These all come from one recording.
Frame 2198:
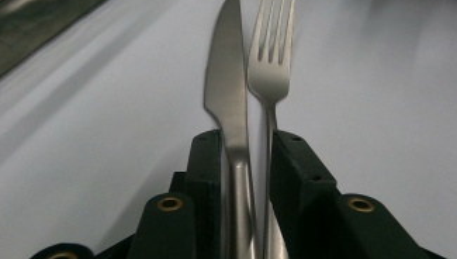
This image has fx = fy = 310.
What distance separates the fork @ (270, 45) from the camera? 176 millimetres
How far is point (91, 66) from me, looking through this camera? 151 millimetres
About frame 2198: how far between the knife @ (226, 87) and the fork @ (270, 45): 42 millimetres
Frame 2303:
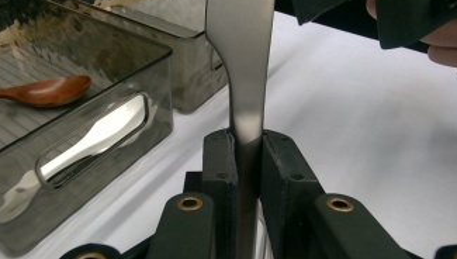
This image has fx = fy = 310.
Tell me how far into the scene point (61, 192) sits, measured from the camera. 181 millimetres
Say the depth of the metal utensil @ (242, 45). 93 millimetres
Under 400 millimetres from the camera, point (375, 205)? Yep
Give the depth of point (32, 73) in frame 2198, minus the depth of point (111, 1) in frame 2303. -315 millimetres
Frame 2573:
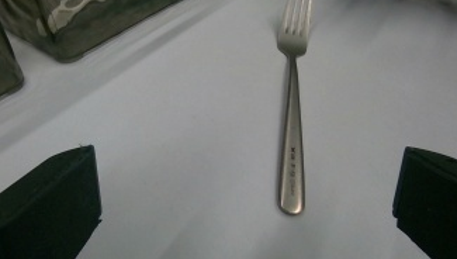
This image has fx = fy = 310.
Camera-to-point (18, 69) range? 172 millimetres
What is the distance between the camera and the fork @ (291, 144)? 171 millimetres
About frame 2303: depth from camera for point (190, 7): 400 millimetres
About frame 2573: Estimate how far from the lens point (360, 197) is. 158 millimetres
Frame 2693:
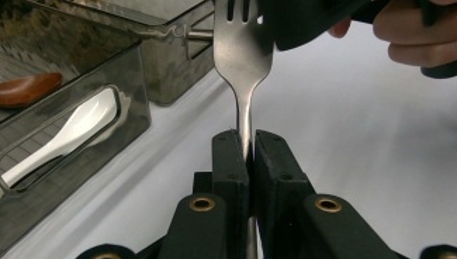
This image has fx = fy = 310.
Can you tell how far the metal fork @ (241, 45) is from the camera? 123 millimetres
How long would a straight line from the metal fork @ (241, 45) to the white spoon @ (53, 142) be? 123 millimetres
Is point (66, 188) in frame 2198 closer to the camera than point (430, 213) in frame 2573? Nope
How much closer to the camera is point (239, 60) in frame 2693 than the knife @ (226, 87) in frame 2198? 33 millimetres
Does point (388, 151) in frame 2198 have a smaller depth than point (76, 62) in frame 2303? Yep
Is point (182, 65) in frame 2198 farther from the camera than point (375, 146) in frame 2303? Nope
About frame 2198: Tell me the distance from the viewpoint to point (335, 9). 217 millimetres
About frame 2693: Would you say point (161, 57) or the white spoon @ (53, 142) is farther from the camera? Point (161, 57)
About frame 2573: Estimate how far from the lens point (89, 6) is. 187 millimetres
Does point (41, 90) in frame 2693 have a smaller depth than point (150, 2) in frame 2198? Nope
